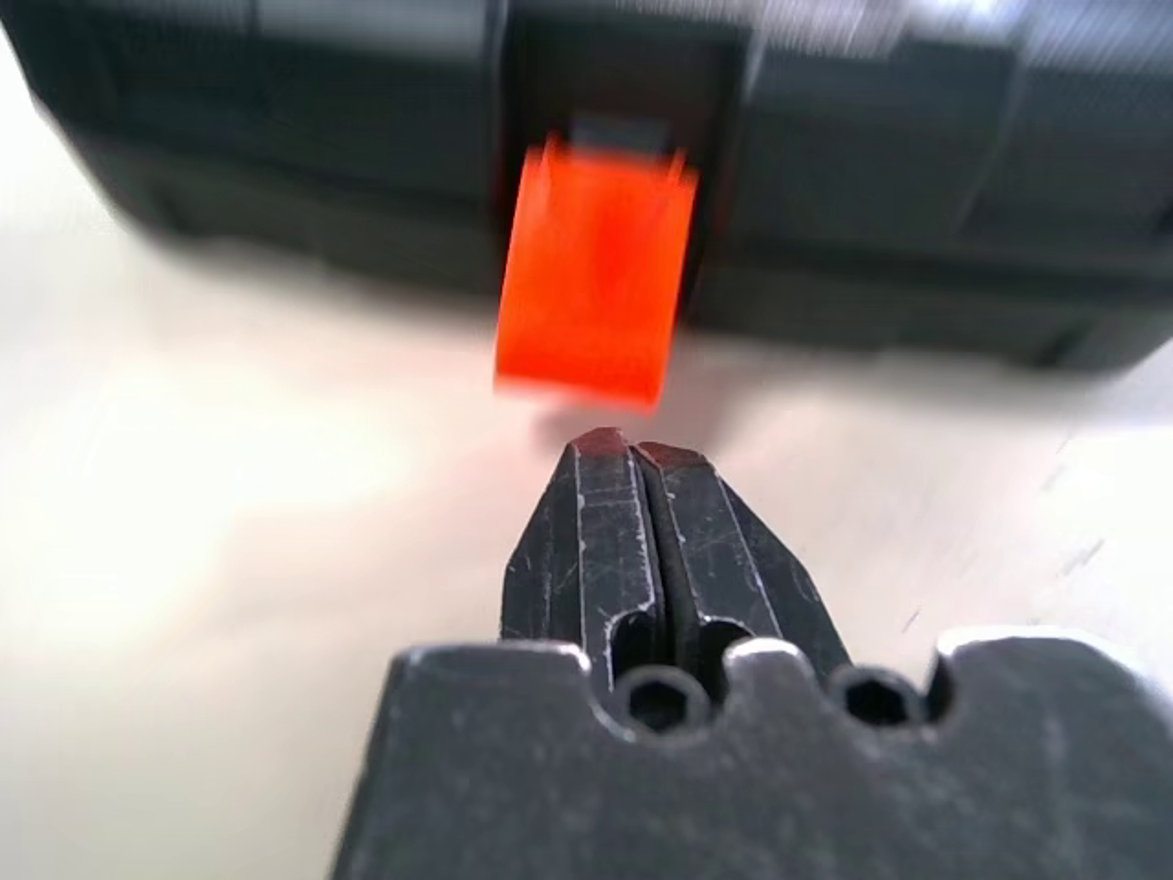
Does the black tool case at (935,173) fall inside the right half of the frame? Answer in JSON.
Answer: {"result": "yes"}
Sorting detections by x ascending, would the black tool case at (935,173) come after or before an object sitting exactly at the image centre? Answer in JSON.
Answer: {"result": "after"}
